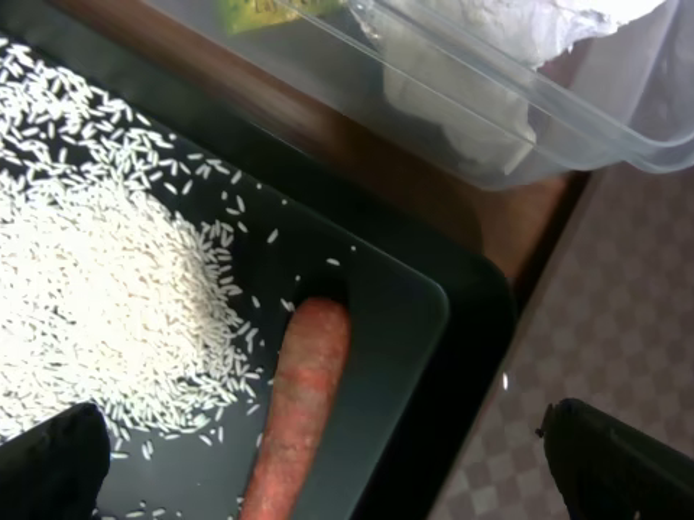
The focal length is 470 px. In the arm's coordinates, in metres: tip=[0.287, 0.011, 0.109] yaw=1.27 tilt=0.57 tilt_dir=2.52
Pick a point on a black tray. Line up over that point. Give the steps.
Black tray: pixel (372, 481)
Going straight down, the gripper lands at: (268, 358)
Gap right in the image ≈ 0.048 m
Gap up in the image ≈ -0.056 m
Image right, in the arm's axes = (cos(yaw), sin(yaw)) = (cos(1.27), sin(1.27)) = (0.296, 0.955)
Image up, in the arm's axes = (-sin(yaw), cos(yaw)) = (-0.955, 0.296)
Move = gap right · image right + gap up · image up = 0.048 · (0.296, 0.955) + (-0.056) · (-0.955, 0.296) = (0.068, 0.029) m
Target = tip + move = (0.287, 0.011) + (0.068, 0.029) = (0.355, 0.040) m
Distance to move = √(0.068² + 0.029²) = 0.074 m
Lined up before the move (within 0.02 m)? 0.074 ≥ 0.02, so no
